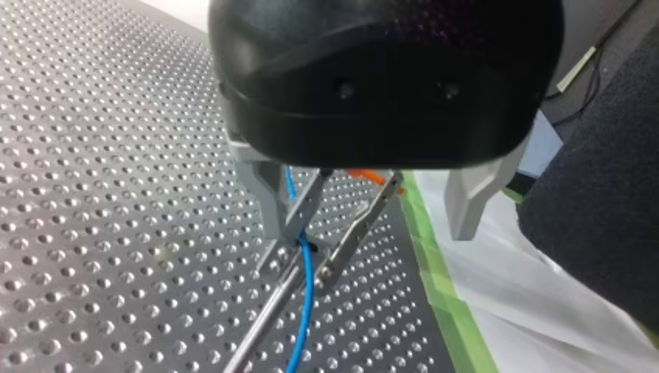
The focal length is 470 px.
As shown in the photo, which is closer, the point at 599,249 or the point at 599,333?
the point at 599,333

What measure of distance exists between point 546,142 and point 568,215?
0.375 meters

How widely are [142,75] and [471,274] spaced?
1.406 feet

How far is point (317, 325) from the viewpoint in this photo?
0.341 metres

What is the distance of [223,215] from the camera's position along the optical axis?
0.386 meters

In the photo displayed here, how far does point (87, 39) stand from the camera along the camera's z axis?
521 millimetres

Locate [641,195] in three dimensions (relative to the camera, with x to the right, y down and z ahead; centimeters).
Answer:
(45.2, -0.9, 69.9)

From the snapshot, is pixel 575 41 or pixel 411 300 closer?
pixel 411 300

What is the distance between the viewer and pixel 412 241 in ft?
1.712

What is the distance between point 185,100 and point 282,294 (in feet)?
1.266

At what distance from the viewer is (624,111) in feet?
2.413

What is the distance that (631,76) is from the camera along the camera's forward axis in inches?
28.54

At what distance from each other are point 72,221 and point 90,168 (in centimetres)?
6.4

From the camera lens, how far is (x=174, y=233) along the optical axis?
1.114ft

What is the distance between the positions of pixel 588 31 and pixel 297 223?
1262 millimetres

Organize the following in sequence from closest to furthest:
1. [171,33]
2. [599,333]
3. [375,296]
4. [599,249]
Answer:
[375,296] < [599,333] < [171,33] < [599,249]

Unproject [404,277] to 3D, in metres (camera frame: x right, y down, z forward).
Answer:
(0.067, 0.073, 0.450)

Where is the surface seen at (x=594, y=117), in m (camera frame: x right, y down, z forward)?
(0.429, -0.139, 0.784)

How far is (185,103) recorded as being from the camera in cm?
51.5

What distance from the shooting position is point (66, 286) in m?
0.262

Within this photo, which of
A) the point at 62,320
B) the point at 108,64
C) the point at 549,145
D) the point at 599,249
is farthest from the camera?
the point at 549,145

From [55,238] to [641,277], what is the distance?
2.461 feet

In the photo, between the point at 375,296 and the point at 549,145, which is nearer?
the point at 375,296
